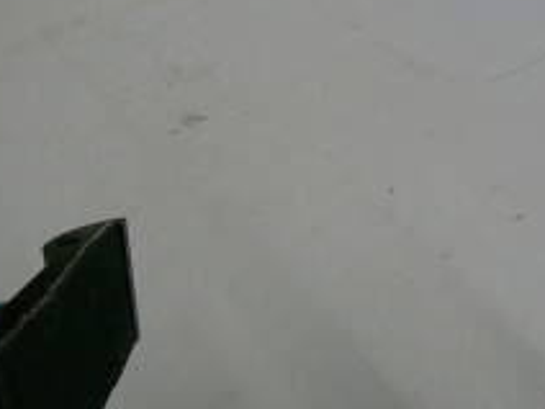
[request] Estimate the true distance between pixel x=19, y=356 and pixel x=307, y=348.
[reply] 10.0 cm or so.
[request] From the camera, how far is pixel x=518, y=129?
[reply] Close to 21.9 cm.
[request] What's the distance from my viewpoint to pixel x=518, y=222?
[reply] It's about 18.5 cm away.
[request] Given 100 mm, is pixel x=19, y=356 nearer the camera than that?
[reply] yep
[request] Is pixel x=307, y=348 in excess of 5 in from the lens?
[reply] yep
